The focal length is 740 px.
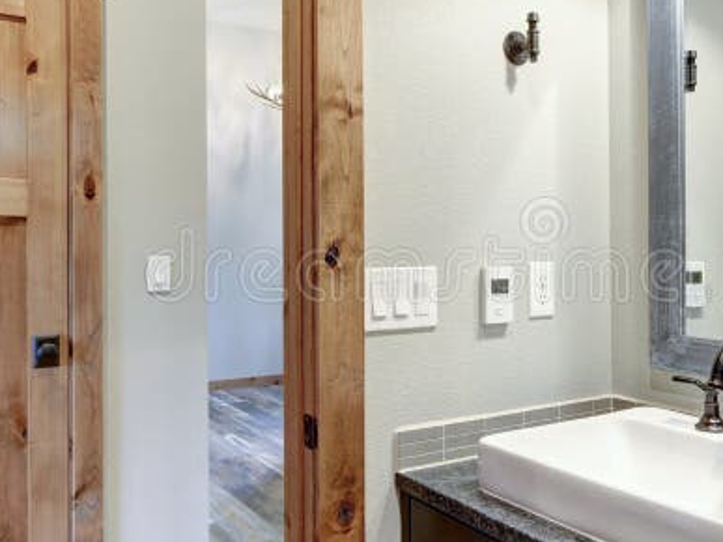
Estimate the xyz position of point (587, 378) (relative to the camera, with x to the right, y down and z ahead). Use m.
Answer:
(0.51, 0.24, 1.63)

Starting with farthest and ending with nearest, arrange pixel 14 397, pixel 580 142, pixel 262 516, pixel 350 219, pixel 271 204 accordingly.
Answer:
pixel 271 204 > pixel 262 516 > pixel 14 397 > pixel 580 142 > pixel 350 219

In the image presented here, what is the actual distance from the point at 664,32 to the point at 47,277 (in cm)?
185

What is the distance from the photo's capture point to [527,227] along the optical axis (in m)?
1.54

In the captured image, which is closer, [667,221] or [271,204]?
[667,221]

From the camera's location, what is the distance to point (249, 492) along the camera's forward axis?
384cm

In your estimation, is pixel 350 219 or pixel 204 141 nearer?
pixel 350 219

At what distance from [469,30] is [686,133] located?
1.63 feet

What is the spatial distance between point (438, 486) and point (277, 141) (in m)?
5.35

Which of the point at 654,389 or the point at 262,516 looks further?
the point at 262,516

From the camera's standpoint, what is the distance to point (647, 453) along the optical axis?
1363 mm

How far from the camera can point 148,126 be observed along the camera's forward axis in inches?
96.8

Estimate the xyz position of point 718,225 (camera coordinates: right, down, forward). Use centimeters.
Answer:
(73, -9, 145)

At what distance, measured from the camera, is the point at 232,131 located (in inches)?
243

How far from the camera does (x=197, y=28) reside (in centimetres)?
252

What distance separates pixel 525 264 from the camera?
154cm

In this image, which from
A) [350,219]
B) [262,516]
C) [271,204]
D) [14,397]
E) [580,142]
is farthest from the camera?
[271,204]

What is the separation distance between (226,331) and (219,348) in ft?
0.49

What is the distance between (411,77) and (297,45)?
22cm

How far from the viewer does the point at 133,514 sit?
248 cm

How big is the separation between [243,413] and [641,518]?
480cm

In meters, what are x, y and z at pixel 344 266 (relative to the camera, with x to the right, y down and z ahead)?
(-0.03, -0.01, 1.34)

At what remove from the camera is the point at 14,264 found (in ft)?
7.56
